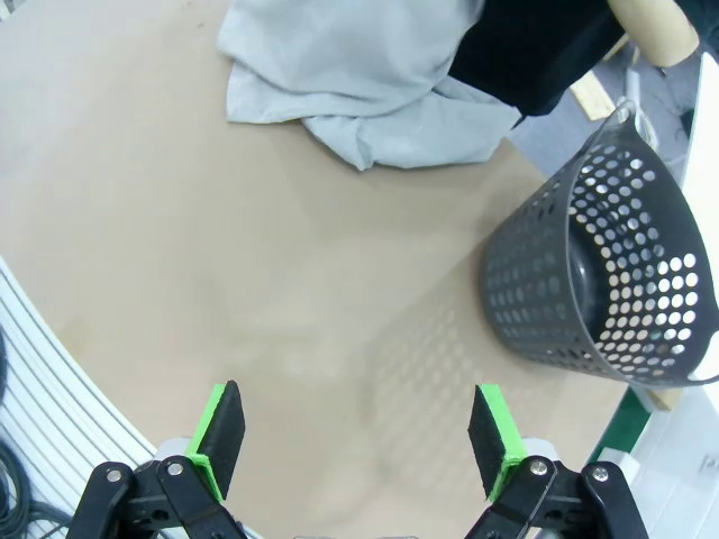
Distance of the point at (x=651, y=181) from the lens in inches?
14.6
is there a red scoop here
No.
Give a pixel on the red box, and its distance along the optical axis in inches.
Not visible.
